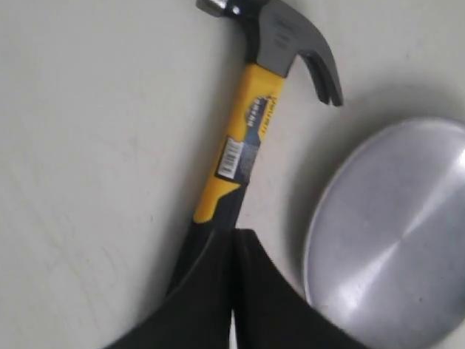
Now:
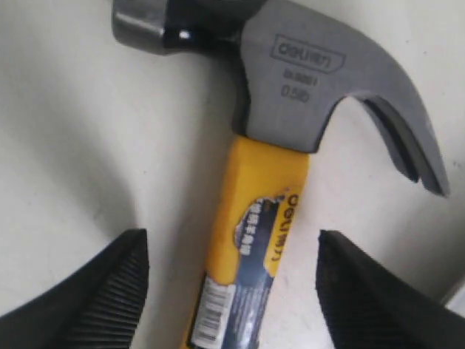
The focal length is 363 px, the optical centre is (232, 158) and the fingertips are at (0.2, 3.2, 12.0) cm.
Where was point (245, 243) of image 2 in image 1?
[250, 120]
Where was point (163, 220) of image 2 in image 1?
[200, 113]
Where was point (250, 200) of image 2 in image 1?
[255, 97]
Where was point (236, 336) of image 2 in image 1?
[241, 170]
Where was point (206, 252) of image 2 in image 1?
[228, 127]
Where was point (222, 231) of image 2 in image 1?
[239, 112]
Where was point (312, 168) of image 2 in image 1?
[282, 86]
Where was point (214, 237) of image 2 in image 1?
[233, 117]
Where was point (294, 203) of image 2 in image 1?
[274, 102]
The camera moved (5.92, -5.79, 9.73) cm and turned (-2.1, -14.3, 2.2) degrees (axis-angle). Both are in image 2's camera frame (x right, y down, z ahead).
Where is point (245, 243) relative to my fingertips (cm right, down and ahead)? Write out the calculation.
In image 1: (250, 120)
Lens distortion: small
Without the rotation = (250, 120) rotated by (2.1, 14.3, -2.2) degrees = (342, 102)
Shift in y = 102 - 243 = -141 px
Pixels from centre = 102 - 158 = -56 px
Depth = (focal length * move down - pixels from centre * move ahead) / shift = (363 * (-5.79) - (-56) * 9.73) / (-141) = (-2101.77 - (-544.88)) / (-141) = -1556.89 / (-141) = 11.0 cm
Right of the camera = (x - centre x) * depth / focal length = (245 - 232) * 11.0 / 363 = 0.4 cm
Down from the camera = (y - centre y) * depth / focal length = (243 - 158) * 11.0 / 363 = 2.6 cm
Offset = (right, down, depth) - fingertips = (0.4, 2.6, 11.0) - (0.2, 3.2, 12.0) = (0.2, -0.6, -1.0) cm
Would the fingertips close on that exact spot? yes
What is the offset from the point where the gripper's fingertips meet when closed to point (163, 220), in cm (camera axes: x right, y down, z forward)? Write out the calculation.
In image 1: (200, 113)
Lens distortion: small
Without the rotation = (200, 113) rotated by (2.1, 14.3, -2.2) degrees = (289, 98)
Shift in x = 289 - 163 = 126 px
Pixels from centre = 289 - 232 = 57 px
Depth = (focal length * move right - pixels from centre * move ahead) / shift = (363 * 5.92 - 57 * 9.73) / 126 = (2148.96 - 554.61) / 126 = 1594.35 / 126 = 12.7 cm
Right of the camera = (x - centre x) * depth / focal length = (163 - 232) * 12.7 / 363 = -2.4 cm
Down from the camera = (y - centre y) * depth / focal length = (220 - 158) * 12.7 / 363 = 2.2 cm
Offset = (right, down, depth) - fingertips = (-2.4, 2.2, 12.7) - (0.2, 3.2, 12.0) = (-2.6, -1.0, 0.7) cm
Would the fingertips close on that exact spot? maybe
